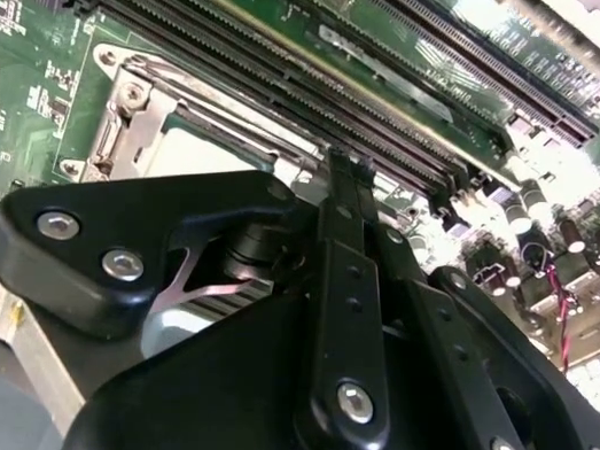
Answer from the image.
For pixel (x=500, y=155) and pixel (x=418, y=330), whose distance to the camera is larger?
pixel (x=500, y=155)
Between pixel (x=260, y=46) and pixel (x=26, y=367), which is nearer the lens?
pixel (x=26, y=367)
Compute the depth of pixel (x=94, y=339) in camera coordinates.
7.1 cm
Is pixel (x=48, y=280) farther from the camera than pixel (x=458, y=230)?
no
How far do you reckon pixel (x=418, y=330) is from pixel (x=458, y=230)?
8.5 cm
